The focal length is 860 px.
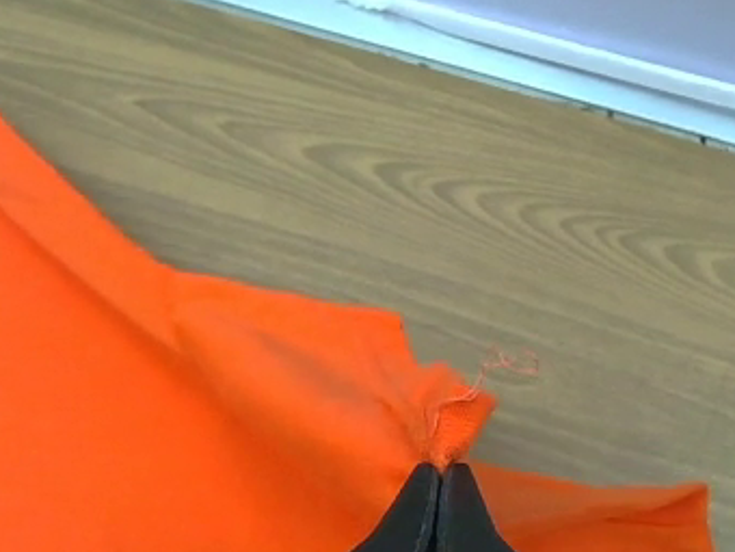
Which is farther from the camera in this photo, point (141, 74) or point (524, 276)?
point (141, 74)

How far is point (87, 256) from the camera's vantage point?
376mm

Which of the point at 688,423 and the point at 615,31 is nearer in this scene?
the point at 688,423

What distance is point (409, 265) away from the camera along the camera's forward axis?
38.0 cm

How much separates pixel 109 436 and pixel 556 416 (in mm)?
178

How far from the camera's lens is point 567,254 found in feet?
1.222

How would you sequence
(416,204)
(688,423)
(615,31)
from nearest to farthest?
(688,423), (416,204), (615,31)

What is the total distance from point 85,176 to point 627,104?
261 mm

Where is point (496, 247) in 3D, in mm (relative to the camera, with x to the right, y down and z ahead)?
(57, -12, 379)

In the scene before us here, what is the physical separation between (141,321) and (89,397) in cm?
3.6

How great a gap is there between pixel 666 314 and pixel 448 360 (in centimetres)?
9.5

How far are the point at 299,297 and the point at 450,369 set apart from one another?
68 mm

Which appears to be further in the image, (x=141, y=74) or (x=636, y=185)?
(x=141, y=74)

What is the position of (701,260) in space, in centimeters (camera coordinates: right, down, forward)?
(14.6, -0.7, 36.3)

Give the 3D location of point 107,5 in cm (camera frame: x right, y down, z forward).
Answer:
(-13.2, -13.8, 47.7)

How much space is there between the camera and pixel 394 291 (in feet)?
1.229

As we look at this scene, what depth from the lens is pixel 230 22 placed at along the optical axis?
46.2 cm

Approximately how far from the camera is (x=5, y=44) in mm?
472

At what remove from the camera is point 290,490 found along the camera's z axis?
1.055 feet

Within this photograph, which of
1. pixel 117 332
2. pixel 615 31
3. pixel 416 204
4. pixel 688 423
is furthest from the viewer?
pixel 615 31

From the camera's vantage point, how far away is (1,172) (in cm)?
40.2

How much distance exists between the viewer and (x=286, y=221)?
399mm

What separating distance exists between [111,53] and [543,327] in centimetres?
26.2
